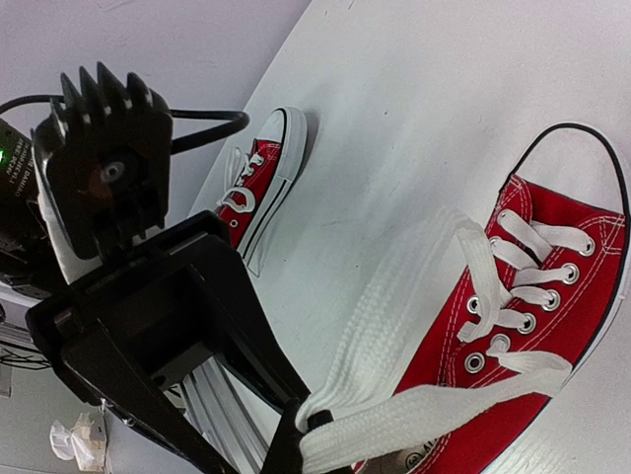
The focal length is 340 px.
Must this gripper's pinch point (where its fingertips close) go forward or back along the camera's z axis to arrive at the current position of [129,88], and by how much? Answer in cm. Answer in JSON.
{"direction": "back", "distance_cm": 2.6}

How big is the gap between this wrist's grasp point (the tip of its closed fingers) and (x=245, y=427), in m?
0.260

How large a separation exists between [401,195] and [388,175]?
0.084 ft

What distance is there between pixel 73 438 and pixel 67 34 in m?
0.840

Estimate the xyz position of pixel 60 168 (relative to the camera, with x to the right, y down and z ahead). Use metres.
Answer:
(-0.057, -0.016, 0.063)

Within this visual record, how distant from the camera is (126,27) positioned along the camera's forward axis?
42.5 cm

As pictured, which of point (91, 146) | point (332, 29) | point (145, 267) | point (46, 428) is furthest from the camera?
point (46, 428)

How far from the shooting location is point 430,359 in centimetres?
15.8

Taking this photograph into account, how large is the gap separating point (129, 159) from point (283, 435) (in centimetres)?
7.8

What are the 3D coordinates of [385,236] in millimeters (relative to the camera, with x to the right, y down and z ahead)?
(61, -1, 267)

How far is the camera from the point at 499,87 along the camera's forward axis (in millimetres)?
223

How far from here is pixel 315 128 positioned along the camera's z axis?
0.384 metres

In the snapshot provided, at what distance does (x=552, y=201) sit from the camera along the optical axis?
0.462 ft

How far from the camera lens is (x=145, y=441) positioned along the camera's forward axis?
453 mm

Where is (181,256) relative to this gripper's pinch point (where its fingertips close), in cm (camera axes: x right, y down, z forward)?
(-5.3, -4.4, 3.6)

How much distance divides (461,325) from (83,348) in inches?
6.52

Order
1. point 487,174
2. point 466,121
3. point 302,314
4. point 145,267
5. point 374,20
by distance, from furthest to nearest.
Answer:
point 374,20 → point 302,314 → point 466,121 → point 487,174 → point 145,267

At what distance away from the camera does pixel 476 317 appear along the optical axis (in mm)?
151

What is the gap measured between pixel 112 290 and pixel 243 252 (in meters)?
0.273

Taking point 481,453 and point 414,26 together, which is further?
point 414,26

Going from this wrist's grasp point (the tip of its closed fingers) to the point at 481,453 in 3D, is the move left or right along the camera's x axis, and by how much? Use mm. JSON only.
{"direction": "right", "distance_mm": 82}

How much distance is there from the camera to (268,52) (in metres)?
0.563

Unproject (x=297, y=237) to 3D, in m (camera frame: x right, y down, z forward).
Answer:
(-0.011, 0.000, 0.346)

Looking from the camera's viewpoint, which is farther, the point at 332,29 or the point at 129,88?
the point at 332,29

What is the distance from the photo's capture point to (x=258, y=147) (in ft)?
1.253

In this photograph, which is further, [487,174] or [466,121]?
[466,121]

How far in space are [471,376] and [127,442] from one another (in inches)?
25.78
